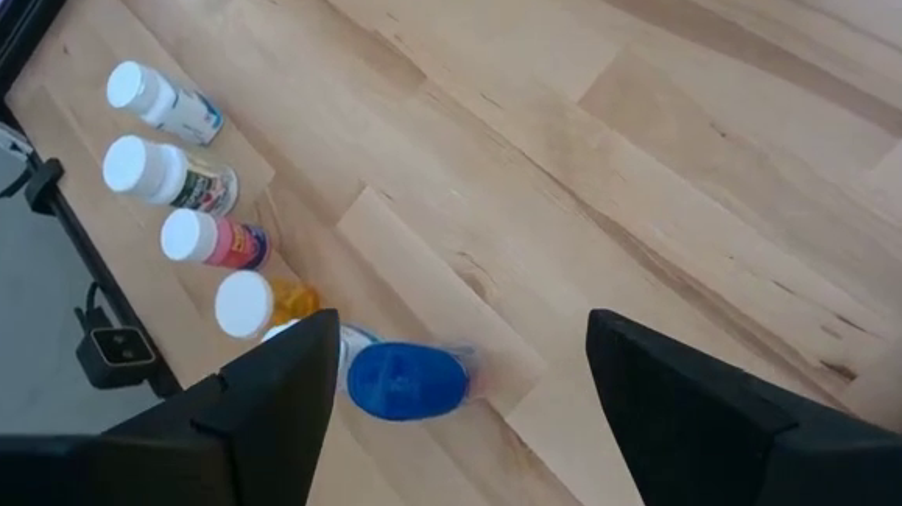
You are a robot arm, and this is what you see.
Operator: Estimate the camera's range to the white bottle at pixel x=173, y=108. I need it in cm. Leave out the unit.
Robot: 41.9
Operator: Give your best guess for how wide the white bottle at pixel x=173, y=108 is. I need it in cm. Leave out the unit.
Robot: 3.9
